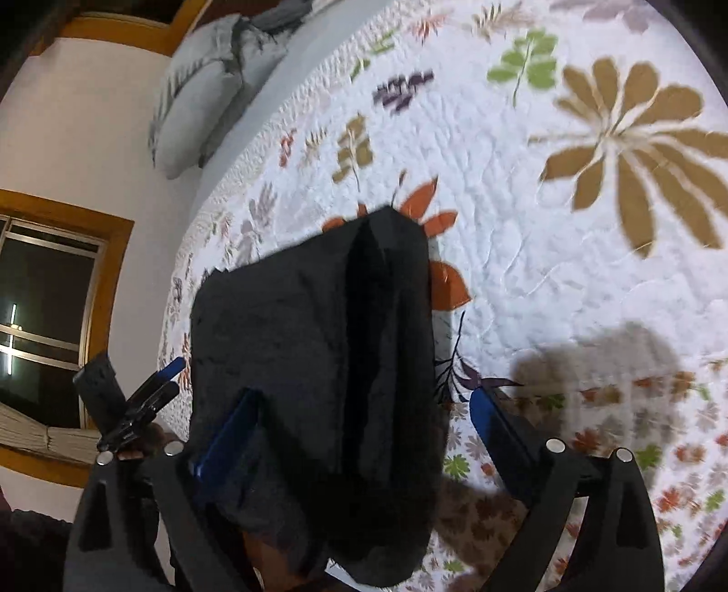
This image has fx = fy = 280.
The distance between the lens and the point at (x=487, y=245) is 12.4 centimeters.
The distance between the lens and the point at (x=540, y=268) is 10.2 centimeters.
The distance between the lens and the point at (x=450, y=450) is 11.9 centimeters.
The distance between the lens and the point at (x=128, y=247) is 126.9 centimeters.
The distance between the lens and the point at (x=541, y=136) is 10.2 centimeters.
